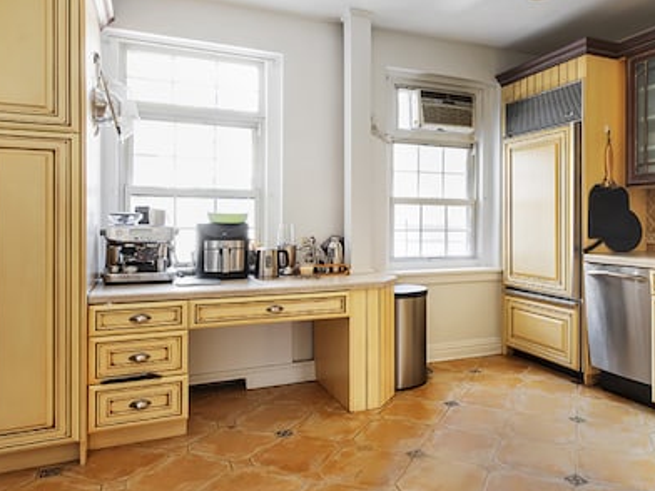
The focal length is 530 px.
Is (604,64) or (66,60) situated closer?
(66,60)

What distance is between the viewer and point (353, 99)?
372cm

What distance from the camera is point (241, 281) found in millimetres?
3317

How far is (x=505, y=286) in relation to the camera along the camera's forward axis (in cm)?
424

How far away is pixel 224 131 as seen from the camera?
12.7 feet

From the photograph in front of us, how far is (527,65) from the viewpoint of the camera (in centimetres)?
387

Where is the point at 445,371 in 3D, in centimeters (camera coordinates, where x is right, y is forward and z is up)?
(89, 389, -94)

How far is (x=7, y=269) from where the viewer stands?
2.63 metres

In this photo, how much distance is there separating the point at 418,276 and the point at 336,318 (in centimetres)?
110

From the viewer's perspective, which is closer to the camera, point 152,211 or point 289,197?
point 152,211

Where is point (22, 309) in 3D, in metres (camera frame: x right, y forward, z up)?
(-1.36, 2.65, -0.29)

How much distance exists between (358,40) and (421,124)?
0.86m

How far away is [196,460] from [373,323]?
1173 mm

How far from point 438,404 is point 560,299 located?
1.21 meters

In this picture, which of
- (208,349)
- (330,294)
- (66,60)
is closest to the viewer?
(66,60)

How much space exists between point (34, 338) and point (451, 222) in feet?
10.00

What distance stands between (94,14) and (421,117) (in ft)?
7.61

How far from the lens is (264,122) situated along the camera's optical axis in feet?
12.8

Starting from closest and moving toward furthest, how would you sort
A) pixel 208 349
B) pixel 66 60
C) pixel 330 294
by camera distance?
pixel 66 60
pixel 330 294
pixel 208 349

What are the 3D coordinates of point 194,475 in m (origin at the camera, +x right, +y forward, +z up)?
(-0.58, 2.54, -1.03)

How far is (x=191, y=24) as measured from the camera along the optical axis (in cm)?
363

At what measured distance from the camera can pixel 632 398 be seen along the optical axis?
310cm

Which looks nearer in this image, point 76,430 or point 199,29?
point 76,430
